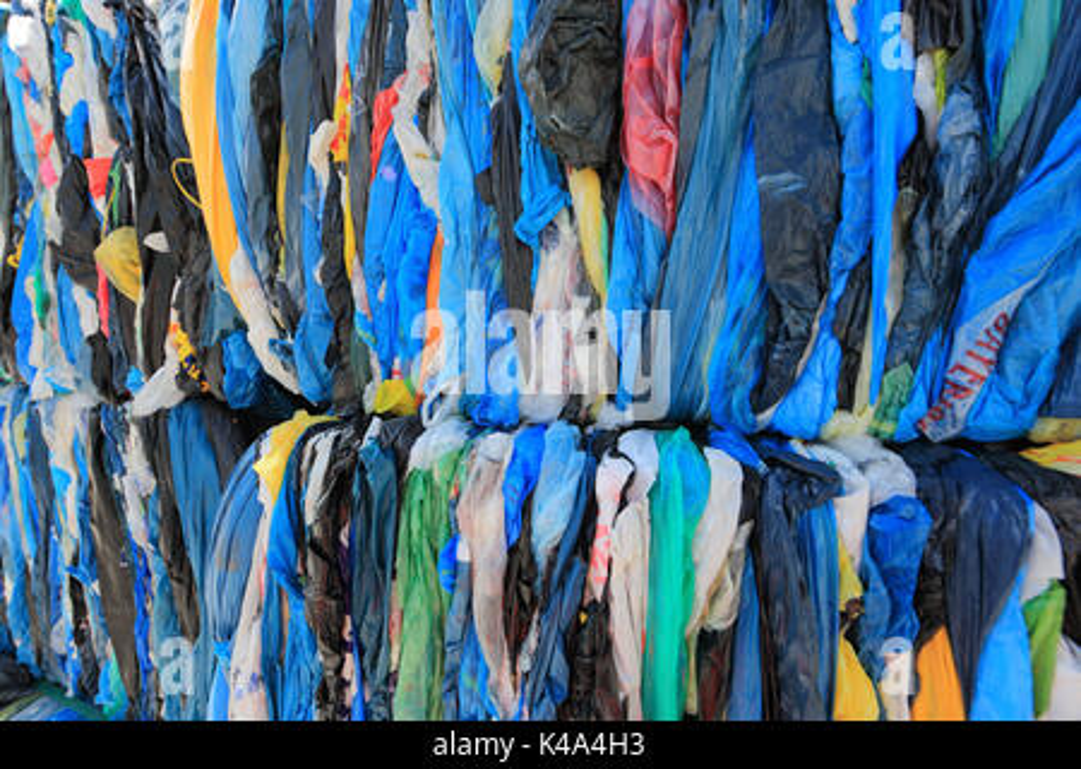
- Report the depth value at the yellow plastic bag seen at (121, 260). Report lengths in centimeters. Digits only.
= 131
